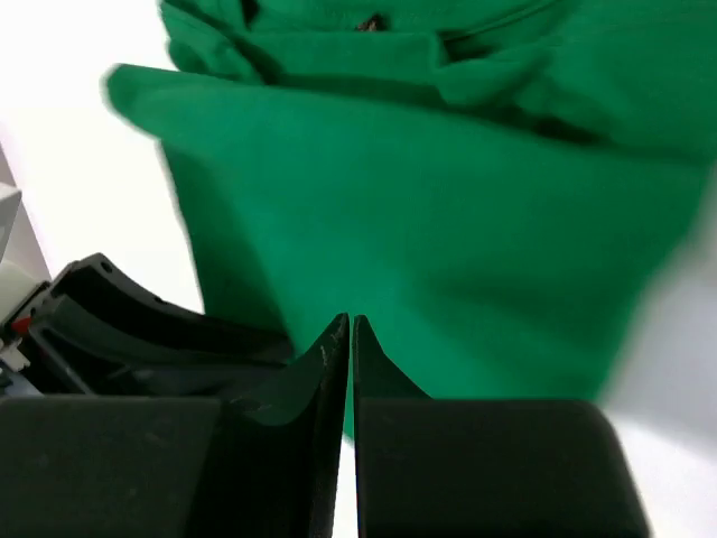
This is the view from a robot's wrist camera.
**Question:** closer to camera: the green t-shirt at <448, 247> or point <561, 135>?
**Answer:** point <561, 135>

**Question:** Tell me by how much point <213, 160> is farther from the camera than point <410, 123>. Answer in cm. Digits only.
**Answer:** 4

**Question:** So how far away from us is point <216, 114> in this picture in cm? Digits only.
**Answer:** 16

